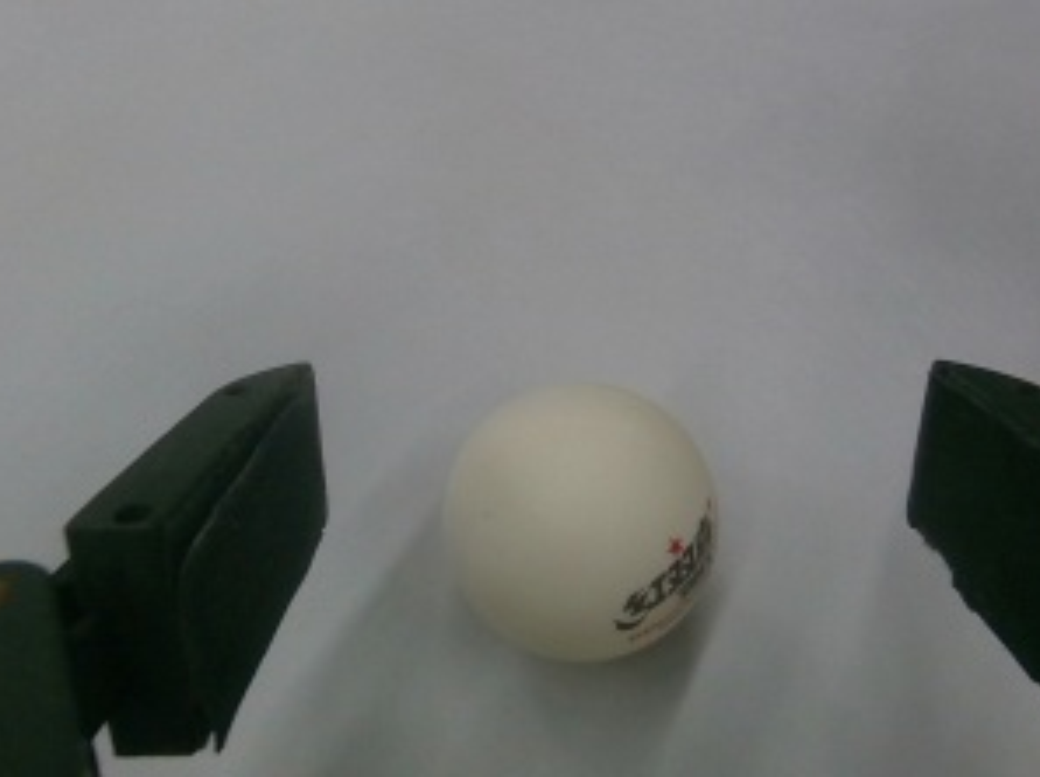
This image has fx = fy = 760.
Query: Let's figure out how wide the small white plastic ping-pong ball at pixel <579, 519> is. Answer in millimetres. Just the number.
Result: 36
Query: The small white plastic ping-pong ball at pixel <579, 519> is how far from the camera? Answer in millimetres. Just the number.
Result: 96
